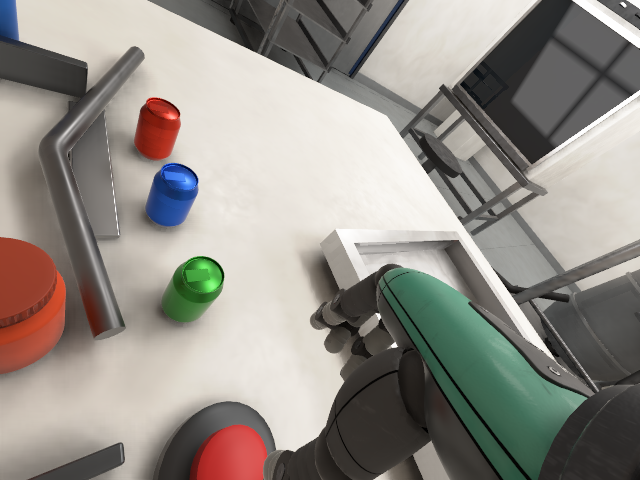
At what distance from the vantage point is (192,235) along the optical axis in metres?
0.428

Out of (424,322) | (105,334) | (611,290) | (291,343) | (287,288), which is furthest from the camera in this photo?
(611,290)

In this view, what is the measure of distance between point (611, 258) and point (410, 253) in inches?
91.85

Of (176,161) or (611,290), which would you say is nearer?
(176,161)

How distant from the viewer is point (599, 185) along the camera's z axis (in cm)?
479.3

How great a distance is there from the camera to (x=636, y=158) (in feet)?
14.715

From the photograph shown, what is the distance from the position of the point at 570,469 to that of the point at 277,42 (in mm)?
3070

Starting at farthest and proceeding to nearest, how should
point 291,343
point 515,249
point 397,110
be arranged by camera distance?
point 397,110
point 515,249
point 291,343

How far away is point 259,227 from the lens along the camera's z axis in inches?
20.25

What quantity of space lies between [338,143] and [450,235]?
1.430ft

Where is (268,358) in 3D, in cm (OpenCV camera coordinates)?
(-7.0, 16.0, 39.0)

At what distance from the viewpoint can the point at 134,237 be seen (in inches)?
14.83

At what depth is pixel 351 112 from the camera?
1.145 m

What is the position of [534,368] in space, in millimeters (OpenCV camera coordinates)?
(54, 32, 73)

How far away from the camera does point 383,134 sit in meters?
1.225

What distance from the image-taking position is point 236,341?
37.8 centimetres

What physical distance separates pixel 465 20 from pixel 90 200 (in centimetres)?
582.4

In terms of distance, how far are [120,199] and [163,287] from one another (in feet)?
0.463

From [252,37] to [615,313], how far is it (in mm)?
4116

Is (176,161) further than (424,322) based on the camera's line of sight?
Yes

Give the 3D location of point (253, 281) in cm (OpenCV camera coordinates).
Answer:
(-10.2, 6.4, 44.4)

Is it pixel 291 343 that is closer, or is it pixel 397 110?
pixel 291 343

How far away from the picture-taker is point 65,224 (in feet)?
0.975
